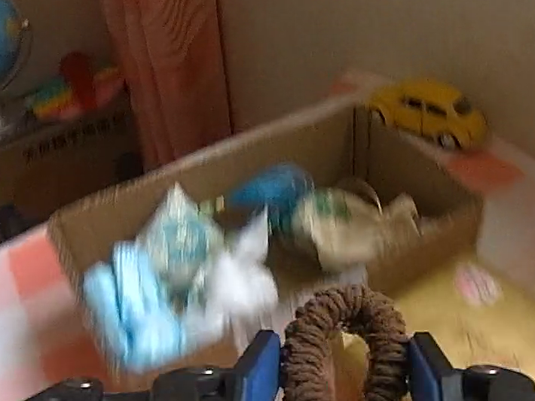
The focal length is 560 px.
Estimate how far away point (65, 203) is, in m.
0.994
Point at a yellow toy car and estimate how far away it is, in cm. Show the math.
Pixel: (429, 107)
Endpoints: (379, 89), (486, 132)
Size in the image = sqrt((486 - 379)^2 + (132 - 89)^2) = 115 px
Actual size ≈ 10.6 cm
Depth = focal length * actual size / size in the image = 560 * 10.6 / 115 = 51.6 cm
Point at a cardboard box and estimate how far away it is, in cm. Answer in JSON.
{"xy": [337, 142], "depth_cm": 40.4}
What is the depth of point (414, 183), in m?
0.371
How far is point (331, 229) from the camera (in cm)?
35.2
